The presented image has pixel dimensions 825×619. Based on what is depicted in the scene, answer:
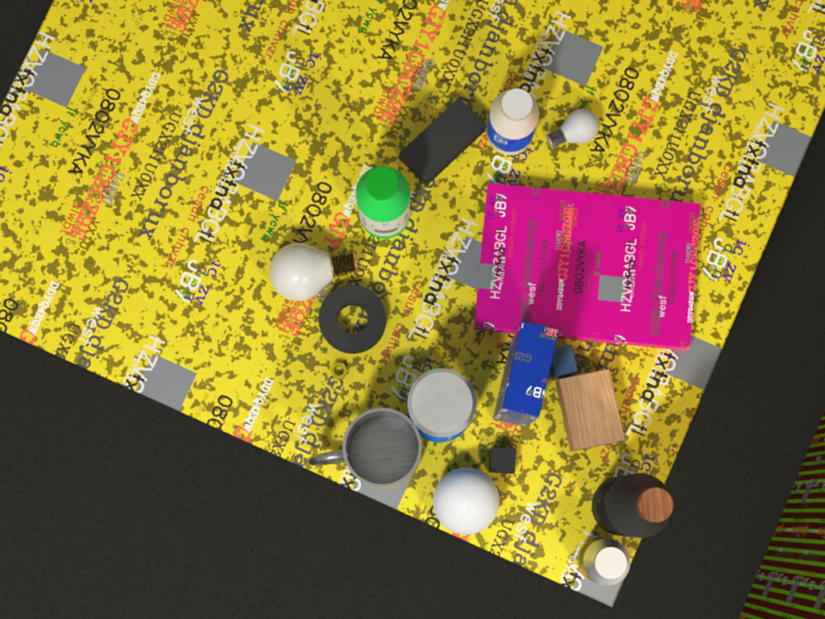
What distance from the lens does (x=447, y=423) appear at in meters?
1.47

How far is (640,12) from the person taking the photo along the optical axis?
165.2 cm

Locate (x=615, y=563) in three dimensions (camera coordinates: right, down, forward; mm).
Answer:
(194, 243, 1483)

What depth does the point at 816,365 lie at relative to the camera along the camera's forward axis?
2.51 m

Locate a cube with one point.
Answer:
(503, 460)

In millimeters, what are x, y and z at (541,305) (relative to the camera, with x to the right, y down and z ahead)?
(132, -4, 1589)

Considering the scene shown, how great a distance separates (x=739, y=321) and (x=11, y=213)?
51.62 inches

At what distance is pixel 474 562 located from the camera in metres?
2.47

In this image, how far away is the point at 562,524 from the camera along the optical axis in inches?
62.28

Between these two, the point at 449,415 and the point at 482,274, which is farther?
the point at 482,274

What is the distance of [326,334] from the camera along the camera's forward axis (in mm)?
1588

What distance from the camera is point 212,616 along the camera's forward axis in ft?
8.06

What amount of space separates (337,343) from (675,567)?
1.08 m

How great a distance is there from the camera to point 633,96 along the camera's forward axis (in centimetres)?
164.0

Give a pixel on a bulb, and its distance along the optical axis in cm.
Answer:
[575,129], 160.2 cm

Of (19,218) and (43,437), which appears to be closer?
(19,218)

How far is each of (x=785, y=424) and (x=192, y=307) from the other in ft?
4.03

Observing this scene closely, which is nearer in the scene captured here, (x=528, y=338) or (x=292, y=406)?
(x=528, y=338)

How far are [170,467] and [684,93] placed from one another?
1.19 meters
